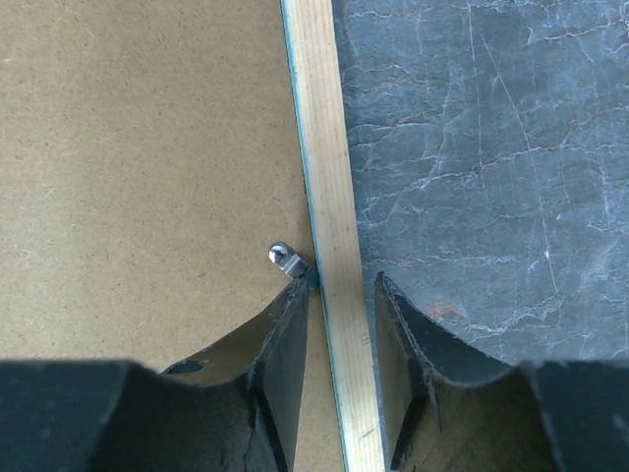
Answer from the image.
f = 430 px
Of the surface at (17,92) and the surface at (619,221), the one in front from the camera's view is the surface at (17,92).
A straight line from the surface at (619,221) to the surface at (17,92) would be 23.6 cm long.
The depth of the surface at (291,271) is 16.0 cm.
